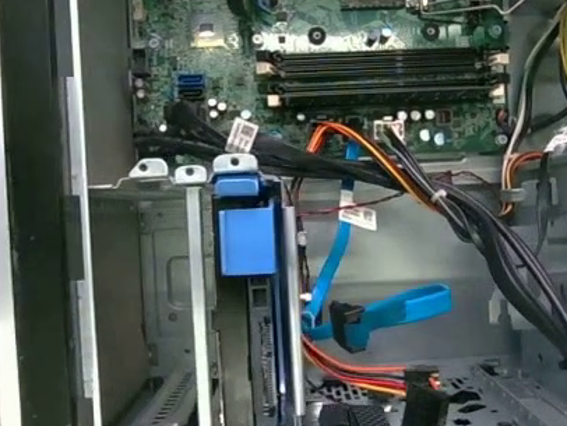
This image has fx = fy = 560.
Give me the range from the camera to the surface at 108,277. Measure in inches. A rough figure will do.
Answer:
12 inches
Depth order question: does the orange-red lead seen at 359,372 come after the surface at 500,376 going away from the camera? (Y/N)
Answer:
N
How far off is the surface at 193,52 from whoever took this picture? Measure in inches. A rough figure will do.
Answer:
14 inches
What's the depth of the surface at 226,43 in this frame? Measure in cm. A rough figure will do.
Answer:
36 centimetres
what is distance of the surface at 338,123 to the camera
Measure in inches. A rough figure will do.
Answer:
13 inches
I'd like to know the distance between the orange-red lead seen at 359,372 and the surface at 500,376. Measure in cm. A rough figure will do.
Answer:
14 centimetres
